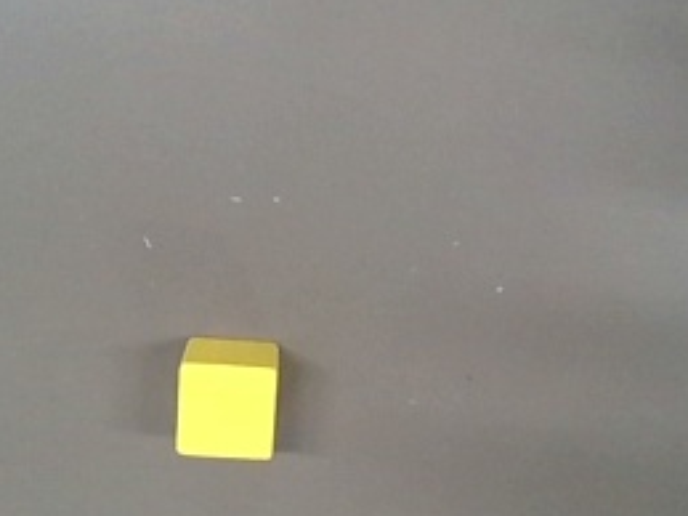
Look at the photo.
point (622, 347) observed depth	22 in
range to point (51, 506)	23 in
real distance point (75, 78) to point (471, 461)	12 in
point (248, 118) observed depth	21 in
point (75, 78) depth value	21 in
